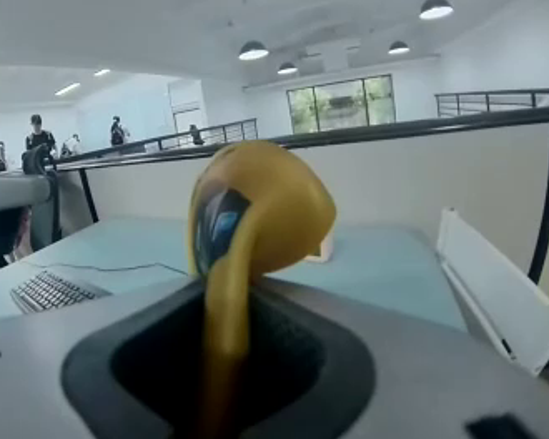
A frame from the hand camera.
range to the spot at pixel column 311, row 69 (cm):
584
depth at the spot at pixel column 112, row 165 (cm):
92
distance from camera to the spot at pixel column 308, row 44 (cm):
551
